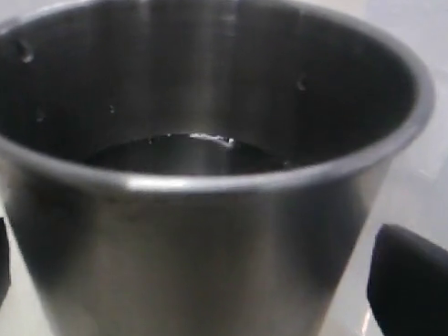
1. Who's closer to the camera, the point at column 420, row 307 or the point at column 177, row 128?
The point at column 420, row 307
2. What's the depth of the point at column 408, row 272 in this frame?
3.7 inches
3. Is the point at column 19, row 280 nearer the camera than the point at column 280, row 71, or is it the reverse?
The point at column 280, row 71
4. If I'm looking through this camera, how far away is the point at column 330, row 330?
7.9 inches
